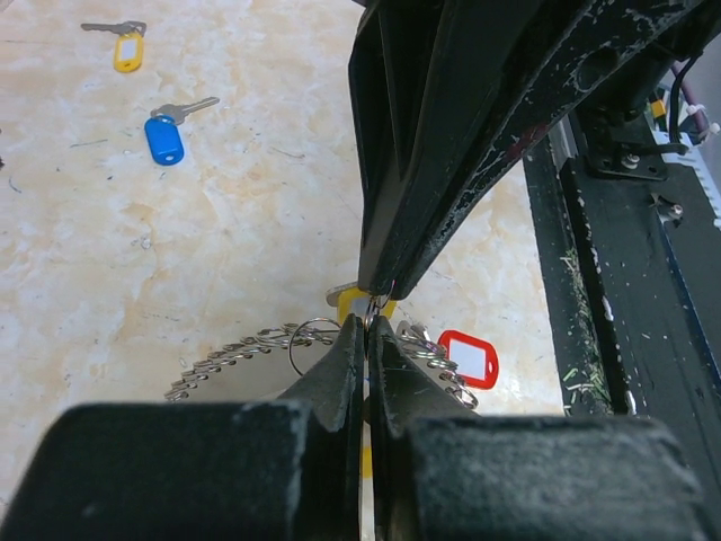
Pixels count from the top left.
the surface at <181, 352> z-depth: 10in.
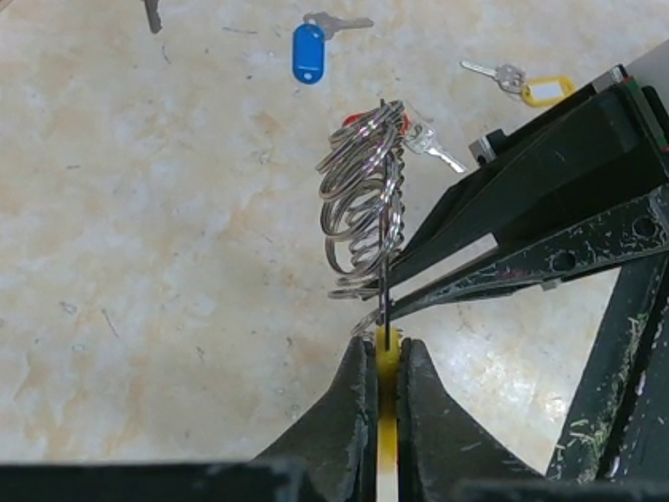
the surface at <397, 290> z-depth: 10in.
